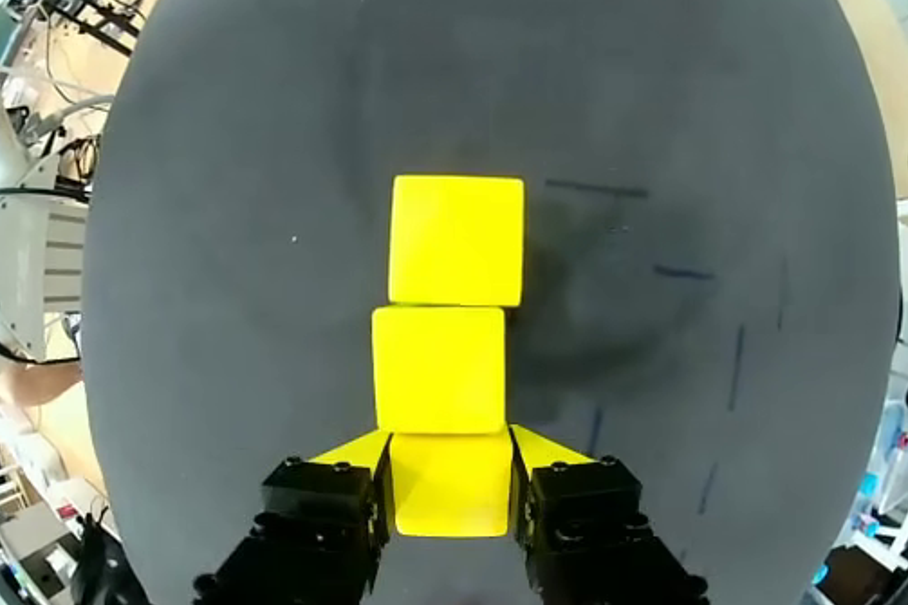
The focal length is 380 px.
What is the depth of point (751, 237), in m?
0.166
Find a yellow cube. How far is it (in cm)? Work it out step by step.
Position in the image: (459, 224)
Edge pixels: (390, 238), (522, 242)
Span in pixels = √((522 − 390)² + (242 − 238)²) = 132 px
Actual span ≈ 3.1 cm
Distance from the camera = focal length × actual span ÷ span in pixels = 380 × 3.1 ÷ 132 = 8.9 cm
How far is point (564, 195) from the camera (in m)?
0.172
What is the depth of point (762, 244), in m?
0.165
